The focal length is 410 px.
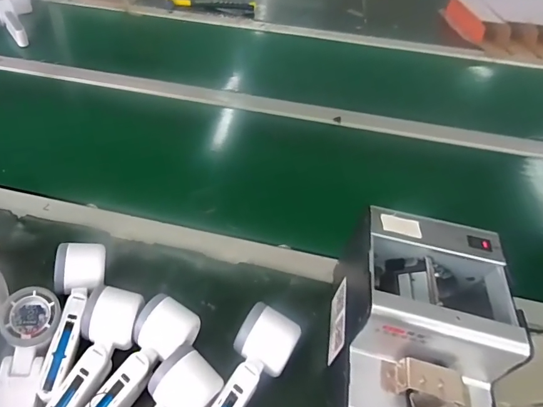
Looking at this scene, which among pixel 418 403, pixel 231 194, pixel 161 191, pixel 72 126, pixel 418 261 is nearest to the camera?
pixel 418 403

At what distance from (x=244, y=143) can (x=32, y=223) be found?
561mm

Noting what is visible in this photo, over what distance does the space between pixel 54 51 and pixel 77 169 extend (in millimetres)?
442

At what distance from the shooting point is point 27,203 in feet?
1.772

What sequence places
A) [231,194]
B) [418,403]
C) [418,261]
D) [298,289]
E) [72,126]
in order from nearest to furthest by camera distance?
1. [418,403]
2. [418,261]
3. [298,289]
4. [231,194]
5. [72,126]

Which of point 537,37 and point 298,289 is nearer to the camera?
point 298,289

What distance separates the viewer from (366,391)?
1.305 ft

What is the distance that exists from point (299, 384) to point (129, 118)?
1.181m

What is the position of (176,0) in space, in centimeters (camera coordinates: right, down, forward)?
(-25.4, -54.3, 101.1)

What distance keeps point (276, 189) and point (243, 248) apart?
41.0 centimetres

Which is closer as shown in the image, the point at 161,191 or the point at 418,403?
the point at 418,403

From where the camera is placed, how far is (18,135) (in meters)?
1.167

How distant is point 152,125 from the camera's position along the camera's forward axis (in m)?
1.430

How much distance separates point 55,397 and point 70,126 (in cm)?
112.8

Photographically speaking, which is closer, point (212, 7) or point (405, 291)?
point (405, 291)

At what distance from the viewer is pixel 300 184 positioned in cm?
93.3

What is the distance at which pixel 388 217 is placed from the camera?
1.436ft

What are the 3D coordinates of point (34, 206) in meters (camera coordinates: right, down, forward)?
(-0.340, 0.005, 0.538)

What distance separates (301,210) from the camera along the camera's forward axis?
0.948m

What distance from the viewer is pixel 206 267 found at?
1.705 ft

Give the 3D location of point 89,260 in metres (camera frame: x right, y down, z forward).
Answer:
(-0.210, 0.065, 0.448)

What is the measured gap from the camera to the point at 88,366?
39.3 cm

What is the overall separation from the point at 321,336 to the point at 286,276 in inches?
3.20
